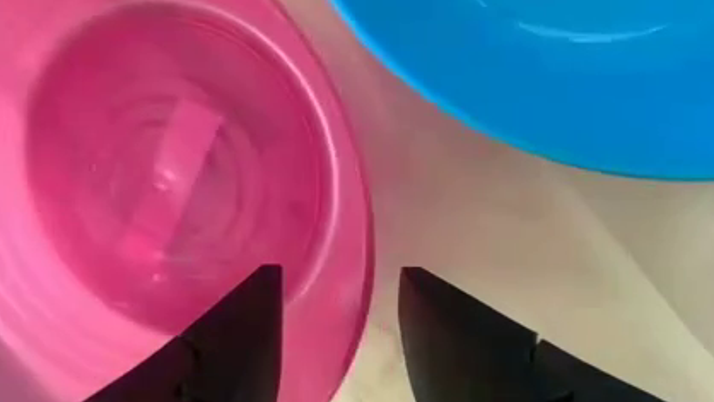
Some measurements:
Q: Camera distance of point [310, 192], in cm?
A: 14.5
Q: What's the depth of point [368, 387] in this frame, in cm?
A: 16.7
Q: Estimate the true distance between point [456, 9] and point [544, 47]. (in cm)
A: 1.9
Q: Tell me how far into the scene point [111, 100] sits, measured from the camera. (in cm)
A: 14.7
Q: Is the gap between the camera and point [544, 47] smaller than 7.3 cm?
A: No
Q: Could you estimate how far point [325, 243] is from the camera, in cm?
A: 14.4
